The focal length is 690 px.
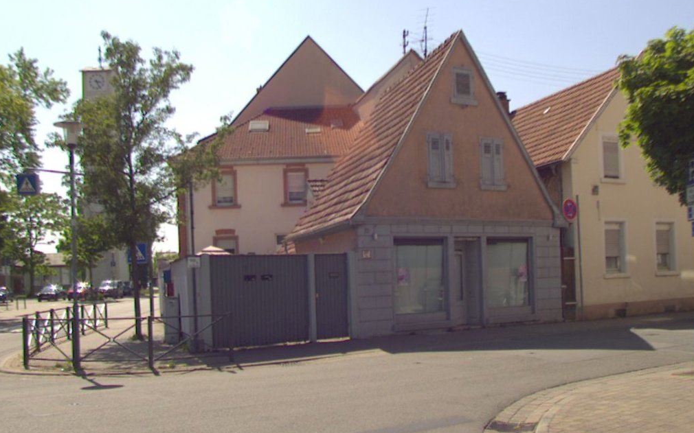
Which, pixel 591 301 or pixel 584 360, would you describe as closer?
pixel 584 360

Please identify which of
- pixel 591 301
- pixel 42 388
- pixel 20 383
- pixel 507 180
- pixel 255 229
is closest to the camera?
pixel 42 388

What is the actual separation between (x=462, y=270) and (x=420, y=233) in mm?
2160

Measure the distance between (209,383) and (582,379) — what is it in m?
5.49

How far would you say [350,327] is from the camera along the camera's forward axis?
15876mm

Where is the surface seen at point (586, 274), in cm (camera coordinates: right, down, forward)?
(692, 164, 2012)

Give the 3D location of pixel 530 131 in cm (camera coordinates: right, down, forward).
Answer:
(647, -289, 2480)

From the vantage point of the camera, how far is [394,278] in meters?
16.7

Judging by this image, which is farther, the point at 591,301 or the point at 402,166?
the point at 591,301

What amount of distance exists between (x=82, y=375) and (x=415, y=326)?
26.1ft

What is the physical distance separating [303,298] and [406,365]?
4248 mm

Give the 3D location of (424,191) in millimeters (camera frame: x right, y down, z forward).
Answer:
(1909, -592, 17240)

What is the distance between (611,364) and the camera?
37.2 ft

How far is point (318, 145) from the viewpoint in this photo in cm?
3540

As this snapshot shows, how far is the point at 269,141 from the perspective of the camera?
36112mm

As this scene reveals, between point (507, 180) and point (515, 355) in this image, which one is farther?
point (507, 180)

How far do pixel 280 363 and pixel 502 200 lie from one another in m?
8.39

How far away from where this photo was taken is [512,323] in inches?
725

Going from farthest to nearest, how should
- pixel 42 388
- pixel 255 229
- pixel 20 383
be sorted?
pixel 255 229, pixel 20 383, pixel 42 388

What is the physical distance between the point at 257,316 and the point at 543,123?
14.1 m

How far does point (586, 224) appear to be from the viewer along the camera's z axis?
20254 millimetres

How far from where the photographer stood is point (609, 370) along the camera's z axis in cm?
1096

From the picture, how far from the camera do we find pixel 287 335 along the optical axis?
49.4 ft
